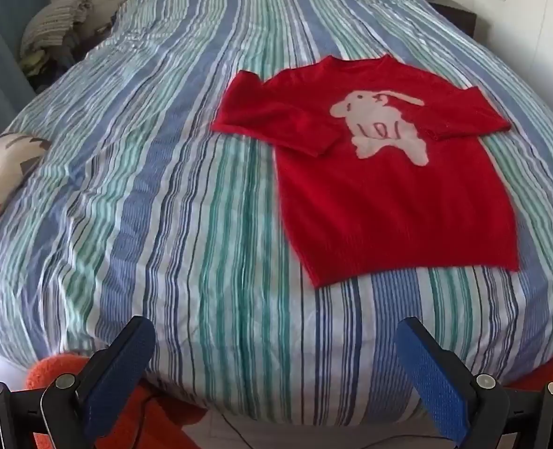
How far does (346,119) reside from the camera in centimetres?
44.2

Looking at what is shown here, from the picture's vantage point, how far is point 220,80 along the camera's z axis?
1.904ft

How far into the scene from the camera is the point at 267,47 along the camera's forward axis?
676 millimetres

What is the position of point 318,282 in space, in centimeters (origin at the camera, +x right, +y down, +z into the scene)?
(4.4, 5.9, 29.3)

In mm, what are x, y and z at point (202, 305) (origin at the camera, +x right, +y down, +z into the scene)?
(-80, 87, 297)

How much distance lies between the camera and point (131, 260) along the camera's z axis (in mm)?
331

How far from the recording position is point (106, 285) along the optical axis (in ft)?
1.027

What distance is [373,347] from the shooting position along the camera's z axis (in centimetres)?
26.2

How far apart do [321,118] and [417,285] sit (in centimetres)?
29.9

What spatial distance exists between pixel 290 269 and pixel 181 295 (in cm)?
12.5

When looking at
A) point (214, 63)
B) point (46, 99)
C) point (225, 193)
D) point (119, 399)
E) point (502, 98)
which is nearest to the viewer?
point (119, 399)

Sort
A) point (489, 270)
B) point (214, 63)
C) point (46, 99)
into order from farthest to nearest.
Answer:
1. point (46, 99)
2. point (214, 63)
3. point (489, 270)

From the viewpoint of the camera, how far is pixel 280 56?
24.56 inches

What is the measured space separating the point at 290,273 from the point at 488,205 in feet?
0.929

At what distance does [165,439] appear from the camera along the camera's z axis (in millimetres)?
203

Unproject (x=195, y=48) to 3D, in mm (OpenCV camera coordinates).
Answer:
(-244, -541, 748)

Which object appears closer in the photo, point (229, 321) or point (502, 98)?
point (229, 321)

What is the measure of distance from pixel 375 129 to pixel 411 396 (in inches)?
14.87

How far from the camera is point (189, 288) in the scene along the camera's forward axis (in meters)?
0.307

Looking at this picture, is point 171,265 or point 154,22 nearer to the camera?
point 171,265

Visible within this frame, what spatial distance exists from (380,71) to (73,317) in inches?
26.62

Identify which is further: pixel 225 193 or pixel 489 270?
pixel 225 193

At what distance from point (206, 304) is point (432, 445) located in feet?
2.240
